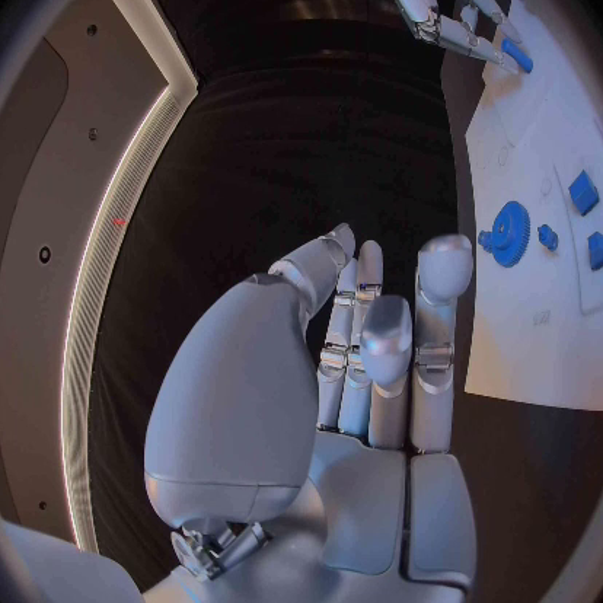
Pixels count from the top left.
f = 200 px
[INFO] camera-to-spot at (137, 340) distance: 31.0 in
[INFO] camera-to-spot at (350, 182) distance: 25.9 in
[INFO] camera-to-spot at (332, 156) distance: 27.7 in
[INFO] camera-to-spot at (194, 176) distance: 36.7 in
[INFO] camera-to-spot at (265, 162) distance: 31.1 in
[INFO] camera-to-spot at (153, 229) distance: 37.1 in
